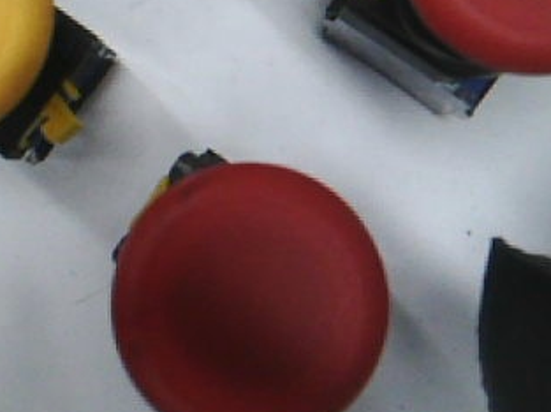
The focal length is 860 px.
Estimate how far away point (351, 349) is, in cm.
11.7
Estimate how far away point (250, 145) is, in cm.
19.3
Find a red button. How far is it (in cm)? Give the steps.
Pixel: (249, 280)
Opposite edges: (113, 305), (388, 305)
Size in the image = 388 − 113 = 275 px
True size ≈ 3.8 cm
Depth = focal length × true size ÷ size in the image = 860 × 3.8 ÷ 275 = 11.9 cm
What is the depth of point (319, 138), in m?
0.193
